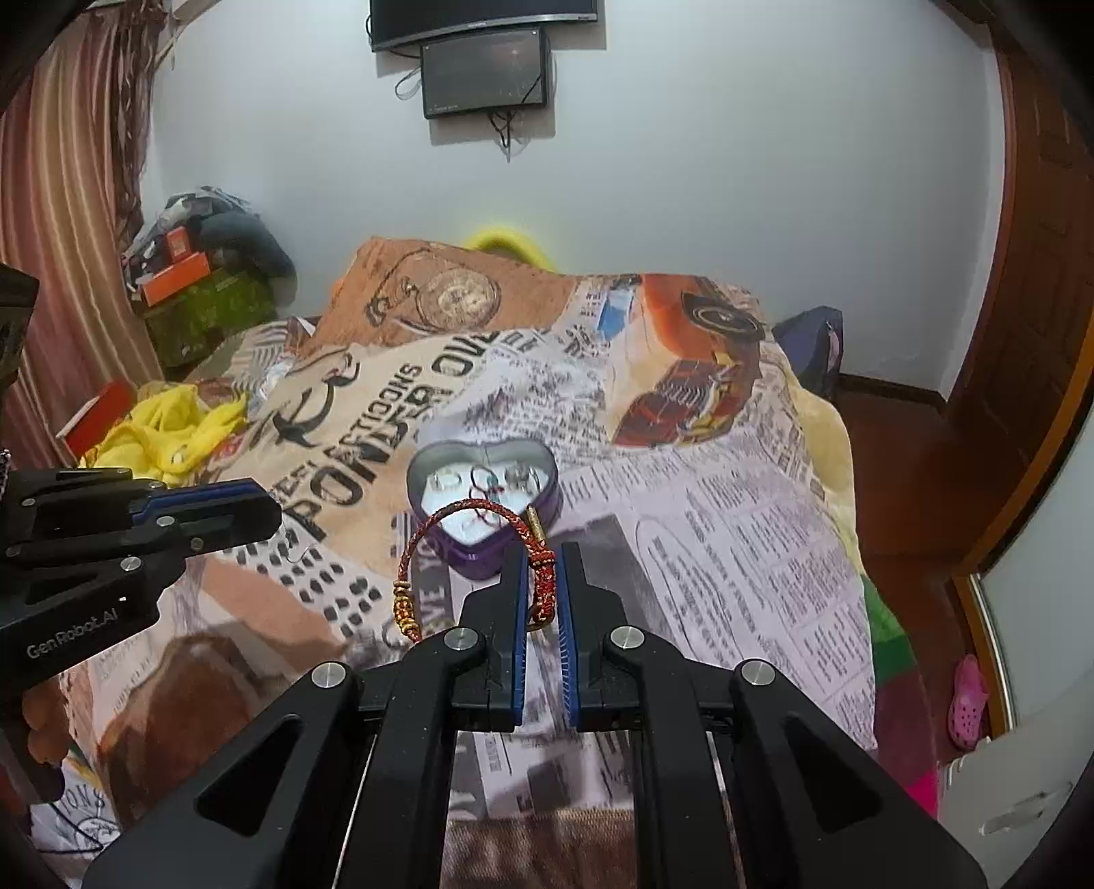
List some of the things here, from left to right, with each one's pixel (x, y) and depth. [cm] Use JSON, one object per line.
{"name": "ring", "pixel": [444, 480], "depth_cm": 28.4}
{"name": "purple heart-shaped box", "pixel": [483, 559], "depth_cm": 23.5}
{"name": "ring", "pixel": [519, 476], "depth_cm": 28.0}
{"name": "dark blue bag", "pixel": [811, 340], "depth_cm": 110.4}

